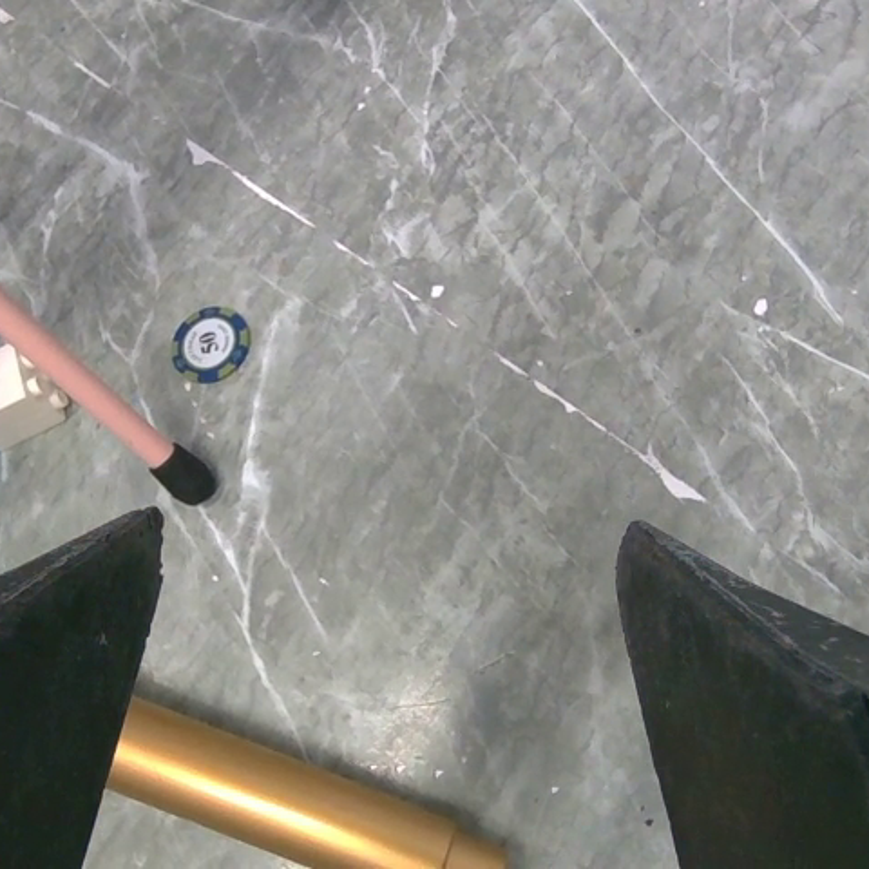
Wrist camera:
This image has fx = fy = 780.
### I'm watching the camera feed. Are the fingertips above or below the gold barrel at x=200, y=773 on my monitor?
above

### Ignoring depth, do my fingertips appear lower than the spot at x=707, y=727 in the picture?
no

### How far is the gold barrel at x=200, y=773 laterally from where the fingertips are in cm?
left: 7.5

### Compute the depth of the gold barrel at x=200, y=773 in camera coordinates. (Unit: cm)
28.8

